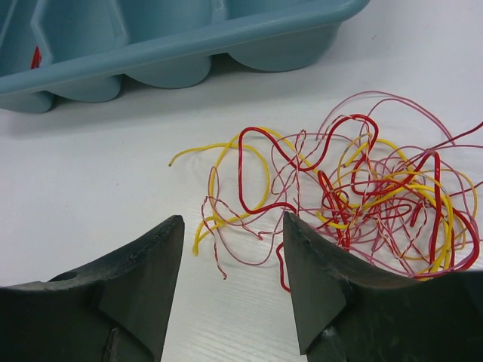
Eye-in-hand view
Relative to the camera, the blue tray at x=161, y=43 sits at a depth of 0.247 m.
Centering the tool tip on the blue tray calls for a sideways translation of 0.062 m to the left.
